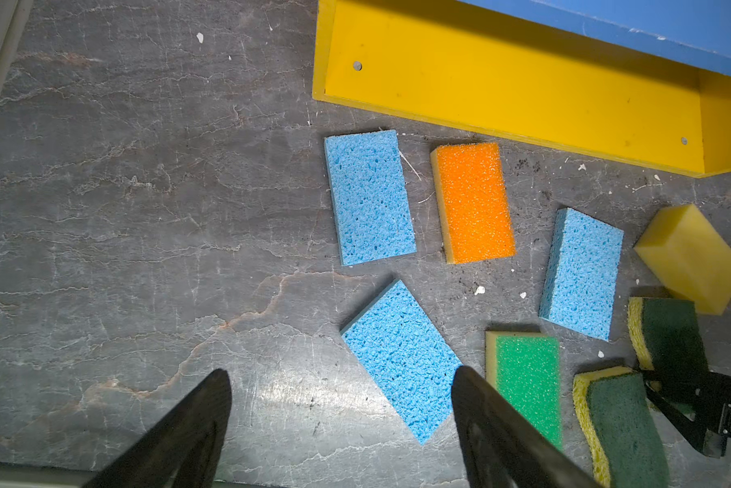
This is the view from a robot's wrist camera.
- Is the light blue sponge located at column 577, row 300 closer to the right or left edge of the photo?
A. right B. left
- A
- To widen the gap between the light blue sponge and the scourer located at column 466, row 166 by moving only the light blue sponge, should it be shoved left or right in the image?
A. right B. left
- A
- If a tag for the gripper must sit beside it facing away from the scourer, should it go on the gripper's left or right side?
A. left B. right
- A
